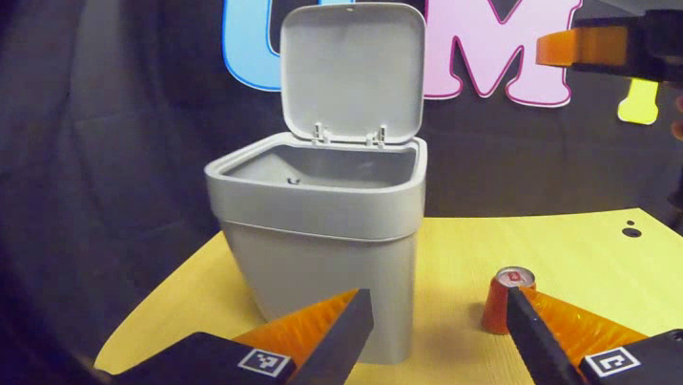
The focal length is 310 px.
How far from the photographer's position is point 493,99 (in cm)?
52.1

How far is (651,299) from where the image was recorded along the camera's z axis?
307 mm

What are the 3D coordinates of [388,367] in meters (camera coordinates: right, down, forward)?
(0.039, 0.272, 0.352)

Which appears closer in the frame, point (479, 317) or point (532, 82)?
point (479, 317)

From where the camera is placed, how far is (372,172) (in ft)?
1.402

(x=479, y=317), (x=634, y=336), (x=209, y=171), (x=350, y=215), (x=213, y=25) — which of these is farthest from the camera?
(x=213, y=25)

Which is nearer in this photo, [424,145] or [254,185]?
[254,185]

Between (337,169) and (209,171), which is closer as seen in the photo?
(209,171)

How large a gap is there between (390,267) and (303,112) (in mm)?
268

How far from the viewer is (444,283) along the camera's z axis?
1.656 ft

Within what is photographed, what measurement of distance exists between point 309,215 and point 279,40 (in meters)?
0.476

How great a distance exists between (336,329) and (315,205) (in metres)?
0.131

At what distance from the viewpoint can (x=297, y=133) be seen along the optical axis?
0.424m

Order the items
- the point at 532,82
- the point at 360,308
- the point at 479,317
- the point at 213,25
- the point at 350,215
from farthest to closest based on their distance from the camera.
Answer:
1. the point at 213,25
2. the point at 532,82
3. the point at 479,317
4. the point at 350,215
5. the point at 360,308

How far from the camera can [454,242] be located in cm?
61.7

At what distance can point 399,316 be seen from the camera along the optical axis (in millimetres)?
300

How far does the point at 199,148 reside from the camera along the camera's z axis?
0.724 meters

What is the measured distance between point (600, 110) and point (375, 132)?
20.77 inches

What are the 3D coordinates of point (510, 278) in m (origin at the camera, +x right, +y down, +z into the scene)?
(0.206, 0.135, 0.336)

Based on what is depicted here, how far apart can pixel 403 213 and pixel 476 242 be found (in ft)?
1.507

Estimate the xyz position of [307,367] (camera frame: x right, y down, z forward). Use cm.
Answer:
(-1.7, 6.5, 8.5)

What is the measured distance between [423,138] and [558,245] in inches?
16.16

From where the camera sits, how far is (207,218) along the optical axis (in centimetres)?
84.8
